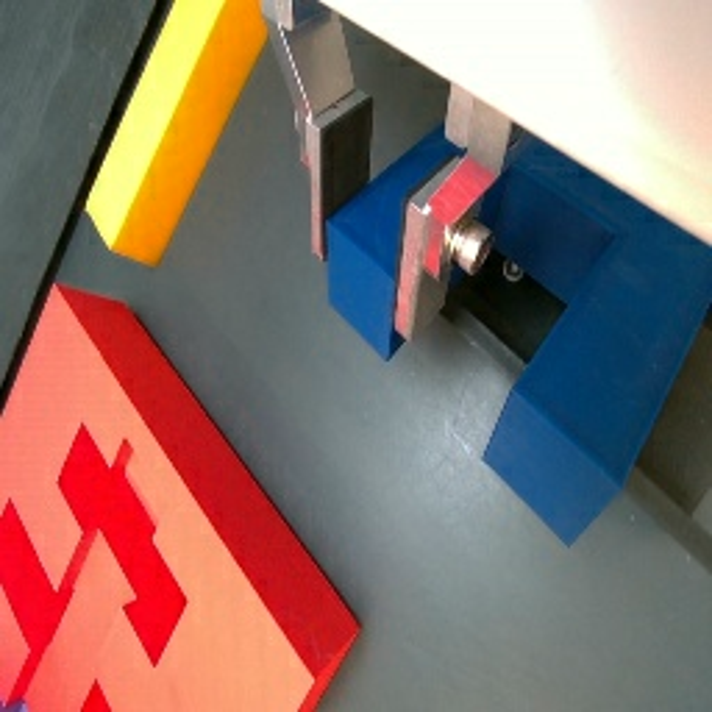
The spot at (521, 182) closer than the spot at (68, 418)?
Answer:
Yes
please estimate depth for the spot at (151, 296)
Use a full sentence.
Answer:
The spot at (151, 296) has a depth from the camera of 30.4 centimetres.
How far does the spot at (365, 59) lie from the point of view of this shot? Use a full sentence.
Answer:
From the look of it, the spot at (365, 59) is 24.7 centimetres from the camera.
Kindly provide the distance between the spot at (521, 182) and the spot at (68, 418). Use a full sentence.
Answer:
Measured point to point, the spot at (521, 182) and the spot at (68, 418) are 25.6 centimetres apart.
